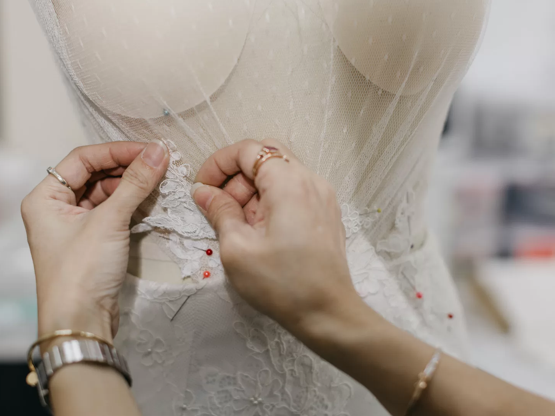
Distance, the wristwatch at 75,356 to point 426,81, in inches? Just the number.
11.3
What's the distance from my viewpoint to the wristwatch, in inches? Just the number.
16.3
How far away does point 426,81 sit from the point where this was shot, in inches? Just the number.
18.0
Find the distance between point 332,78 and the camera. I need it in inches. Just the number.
17.7
